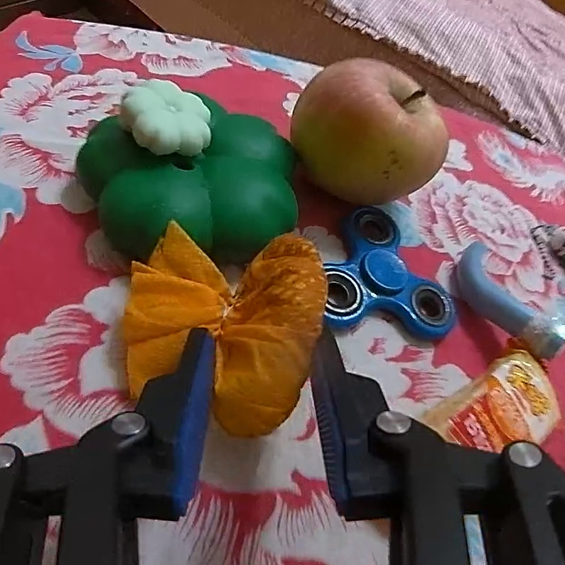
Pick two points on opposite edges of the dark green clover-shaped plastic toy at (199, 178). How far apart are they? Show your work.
True size ≈ 8.8 cm
Endpoints: (81, 184), (291, 175)
Size in the image = √((291 - 81)² + (184 - 175)²) = 210 px
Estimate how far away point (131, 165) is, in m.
0.157
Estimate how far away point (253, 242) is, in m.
0.165
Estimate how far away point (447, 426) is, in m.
0.128
